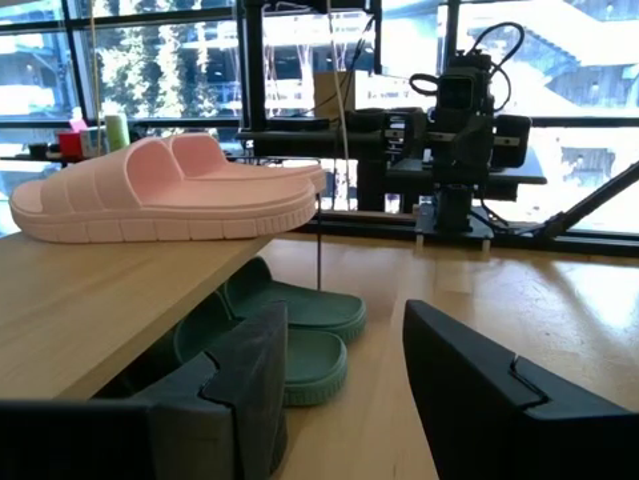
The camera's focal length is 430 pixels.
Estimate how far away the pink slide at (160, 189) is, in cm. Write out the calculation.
True size ≈ 22.1 cm
Opposite edges: (12, 193), (311, 185)
Size in pixels = √((311 − 12)² + (193 − 185)²) = 299 px
Distance from the camera = focal length × true size ÷ size in pixels = 430 × 22.1 ÷ 299 = 31.8 cm
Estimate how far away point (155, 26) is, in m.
3.092
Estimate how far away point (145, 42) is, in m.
3.135
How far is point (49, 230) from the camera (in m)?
0.297
